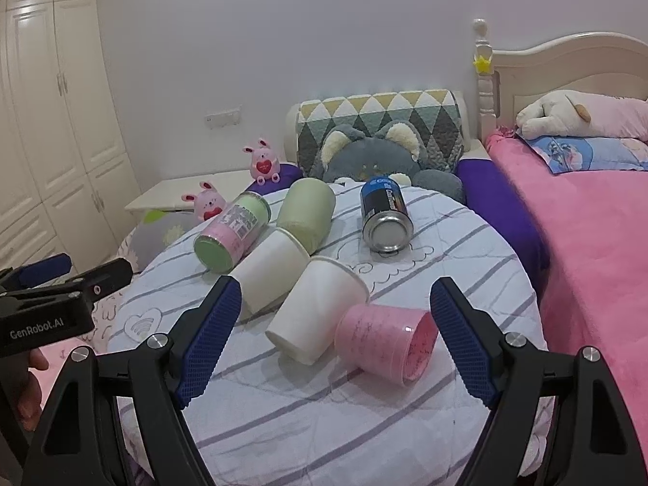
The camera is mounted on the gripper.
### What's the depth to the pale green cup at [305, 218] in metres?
0.393m.

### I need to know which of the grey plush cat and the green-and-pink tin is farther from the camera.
The grey plush cat.

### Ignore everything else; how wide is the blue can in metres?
0.058m.

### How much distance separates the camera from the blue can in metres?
0.363m.

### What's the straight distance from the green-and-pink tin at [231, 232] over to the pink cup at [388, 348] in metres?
0.270m.

